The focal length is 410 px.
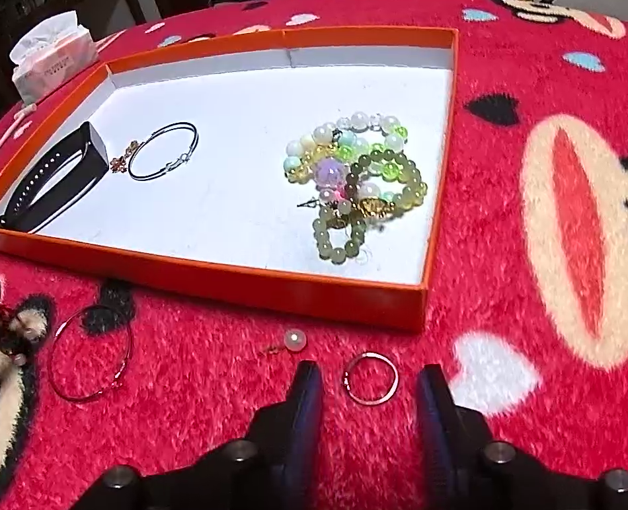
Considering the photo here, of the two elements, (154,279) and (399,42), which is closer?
(154,279)

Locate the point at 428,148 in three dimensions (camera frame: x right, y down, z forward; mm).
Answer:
(55, -53, 189)

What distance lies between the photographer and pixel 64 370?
155mm

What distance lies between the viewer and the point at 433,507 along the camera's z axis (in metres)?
0.10

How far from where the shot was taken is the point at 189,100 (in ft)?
0.89

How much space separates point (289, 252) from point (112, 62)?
0.28 meters

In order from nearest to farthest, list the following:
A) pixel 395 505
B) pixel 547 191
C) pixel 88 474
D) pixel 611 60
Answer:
pixel 395 505 → pixel 88 474 → pixel 547 191 → pixel 611 60

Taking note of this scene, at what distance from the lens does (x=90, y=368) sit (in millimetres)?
153

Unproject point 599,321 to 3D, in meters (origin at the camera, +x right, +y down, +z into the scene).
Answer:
(0.103, 0.024, 0.119)

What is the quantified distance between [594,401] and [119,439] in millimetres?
171

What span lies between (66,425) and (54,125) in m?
0.25

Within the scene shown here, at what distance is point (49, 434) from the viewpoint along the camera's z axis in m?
0.14

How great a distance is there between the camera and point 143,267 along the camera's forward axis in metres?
0.15

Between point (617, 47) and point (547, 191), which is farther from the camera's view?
point (617, 47)

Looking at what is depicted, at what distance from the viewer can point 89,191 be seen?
0.23m

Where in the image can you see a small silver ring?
[371,379]

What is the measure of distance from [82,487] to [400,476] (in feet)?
0.39

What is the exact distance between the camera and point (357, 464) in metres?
0.11
